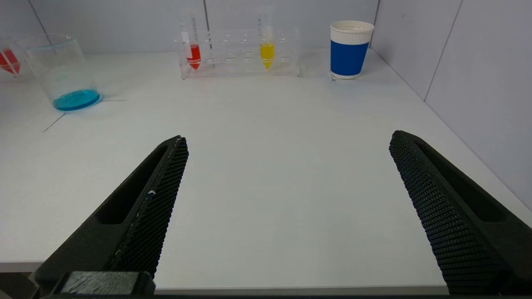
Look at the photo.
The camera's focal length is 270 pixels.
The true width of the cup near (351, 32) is 6.3 centimetres.
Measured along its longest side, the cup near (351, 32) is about 11.0 centimetres.
